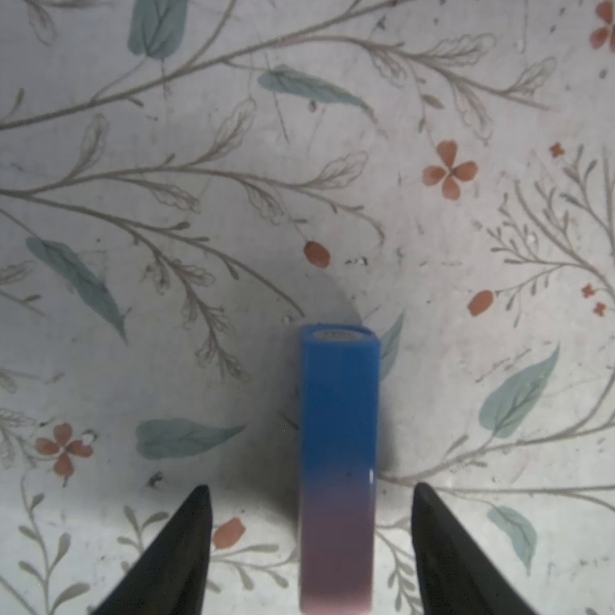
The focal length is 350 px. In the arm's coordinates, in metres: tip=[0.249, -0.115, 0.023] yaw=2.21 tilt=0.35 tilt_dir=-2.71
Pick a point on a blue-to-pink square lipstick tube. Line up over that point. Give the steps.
Blue-to-pink square lipstick tube: at (345, 539)
Where the gripper would land: (308, 501)
Offset right in the image ≈ 0.009 m
Offset up in the image ≈ -0.002 m
Image right, in the arm's axes = (cos(yaw), sin(yaw)) = (cos(2.21), sin(2.21)) = (-0.597, 0.803)
Image up, in the arm's axes = (-sin(yaw), cos(yaw)) = (-0.803, -0.597)
Move = offset right × image right + offset up × image up = 0.009 × (-0.597, 0.803) + (-0.002) × (-0.803, -0.597) = (-0.004, 0.008) m
New position = tip + move = (0.249, -0.115) + (-0.004, 0.008) = (0.245, -0.107) m
Distance to move = √((-0.004)² + 0.008²) = 0.009 m
Lined up to begin with (within 0.02 m)? 0.009 < 0.02, so yes
